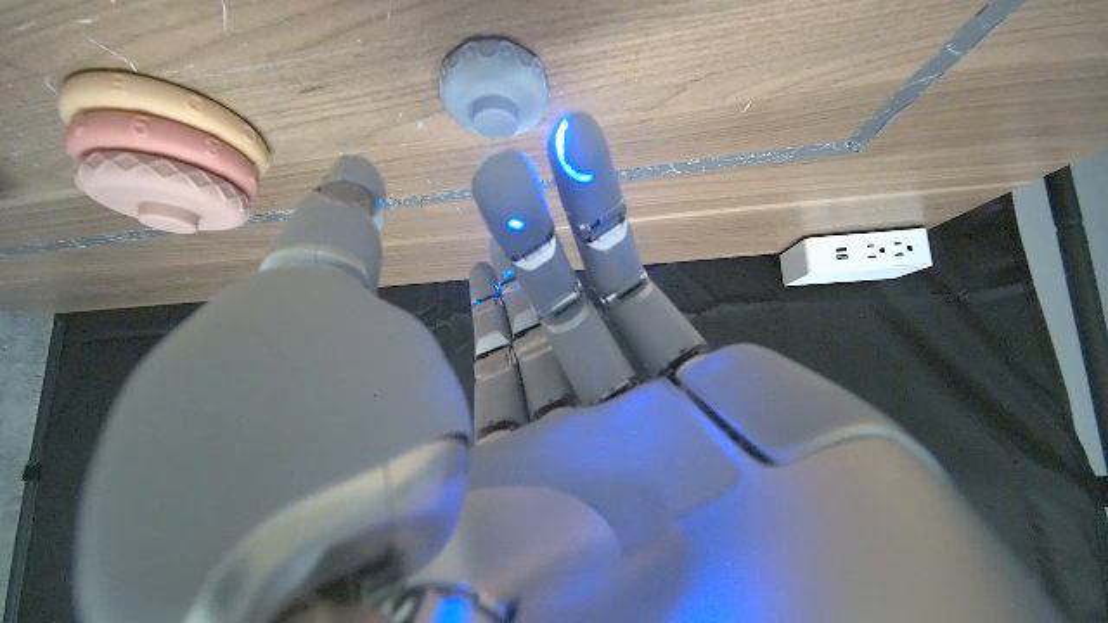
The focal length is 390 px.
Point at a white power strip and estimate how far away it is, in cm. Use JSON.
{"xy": [871, 256], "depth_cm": 47.6}
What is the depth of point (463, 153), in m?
0.286
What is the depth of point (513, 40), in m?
0.196
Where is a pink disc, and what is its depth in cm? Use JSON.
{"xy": [156, 189], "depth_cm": 21.3}
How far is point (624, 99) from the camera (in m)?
0.239
